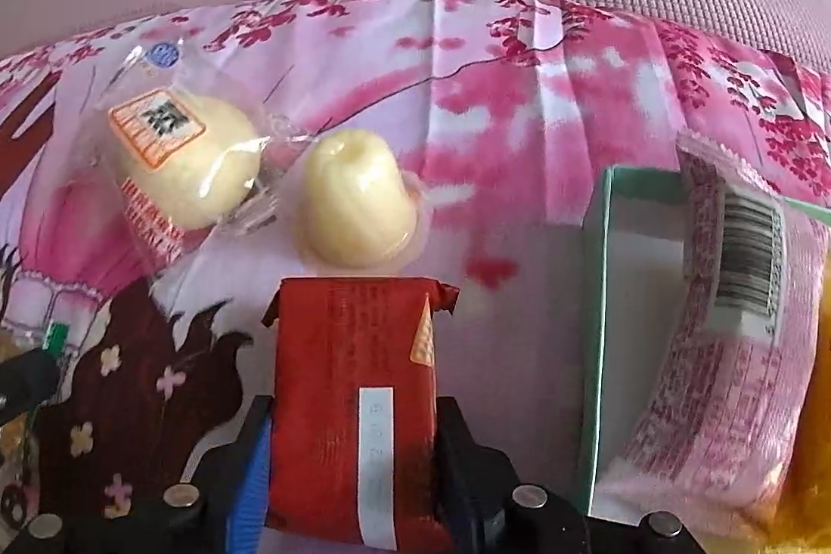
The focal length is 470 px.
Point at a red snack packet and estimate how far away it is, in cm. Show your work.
Pixel: (355, 395)
Edge pixels: (273, 411), (436, 415)
Span in the image = sqrt((436 - 273)**2 + (415 - 411)**2) = 163 px
True span ~ 3.9 cm
Distance = focal length * true span / span in the image = 470 * 3.9 / 163 = 11.2 cm
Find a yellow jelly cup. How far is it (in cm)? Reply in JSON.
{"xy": [353, 199], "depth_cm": 12.8}
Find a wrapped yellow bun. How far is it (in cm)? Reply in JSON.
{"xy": [183, 165], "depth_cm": 13.9}
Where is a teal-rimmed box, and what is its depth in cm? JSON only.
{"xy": [595, 327], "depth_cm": 10.1}
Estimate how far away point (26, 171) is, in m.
0.200
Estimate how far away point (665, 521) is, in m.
0.063
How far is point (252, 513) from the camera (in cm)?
8.5
